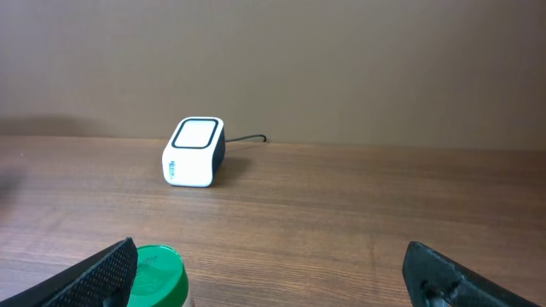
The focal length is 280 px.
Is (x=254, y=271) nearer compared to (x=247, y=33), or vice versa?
(x=254, y=271)

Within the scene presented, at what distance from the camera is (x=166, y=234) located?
1.230 feet

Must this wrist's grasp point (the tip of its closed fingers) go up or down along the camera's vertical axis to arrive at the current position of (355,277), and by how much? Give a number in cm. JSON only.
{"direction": "down", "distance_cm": 10.3}

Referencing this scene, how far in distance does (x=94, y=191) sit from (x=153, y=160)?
0.422 feet

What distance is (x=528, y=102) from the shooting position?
526 millimetres

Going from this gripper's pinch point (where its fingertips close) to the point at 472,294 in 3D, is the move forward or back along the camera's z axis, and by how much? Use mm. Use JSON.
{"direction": "back", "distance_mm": 31}

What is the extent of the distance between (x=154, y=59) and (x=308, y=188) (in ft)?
1.42

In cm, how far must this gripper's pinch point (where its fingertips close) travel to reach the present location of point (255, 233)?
28.9

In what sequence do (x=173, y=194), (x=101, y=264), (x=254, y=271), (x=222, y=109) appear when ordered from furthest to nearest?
(x=222, y=109) → (x=173, y=194) → (x=254, y=271) → (x=101, y=264)

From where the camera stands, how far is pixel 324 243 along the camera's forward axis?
1.160 feet

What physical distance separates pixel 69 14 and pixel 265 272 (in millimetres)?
660

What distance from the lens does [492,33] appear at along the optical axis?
486mm

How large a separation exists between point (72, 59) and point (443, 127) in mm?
831

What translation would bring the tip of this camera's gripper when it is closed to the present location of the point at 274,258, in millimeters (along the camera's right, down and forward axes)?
(5, 93, 238)

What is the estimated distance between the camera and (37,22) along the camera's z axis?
0.60m

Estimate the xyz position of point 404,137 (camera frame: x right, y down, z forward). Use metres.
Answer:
(0.290, -0.033, 0.595)

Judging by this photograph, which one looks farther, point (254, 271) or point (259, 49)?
point (259, 49)

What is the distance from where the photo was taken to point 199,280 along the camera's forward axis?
1.011 feet

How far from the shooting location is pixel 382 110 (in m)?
0.58

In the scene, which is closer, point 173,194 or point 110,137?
point 173,194

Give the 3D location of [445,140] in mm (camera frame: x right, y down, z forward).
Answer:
(373, -27, 584)

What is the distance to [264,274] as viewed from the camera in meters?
0.31

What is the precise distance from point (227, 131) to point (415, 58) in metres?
0.42

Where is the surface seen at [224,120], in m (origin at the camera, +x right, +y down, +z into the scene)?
(-0.105, -0.075, 0.641)

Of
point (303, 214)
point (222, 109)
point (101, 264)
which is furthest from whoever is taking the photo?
point (222, 109)

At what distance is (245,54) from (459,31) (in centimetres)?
39.8

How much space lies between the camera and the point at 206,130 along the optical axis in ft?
1.66
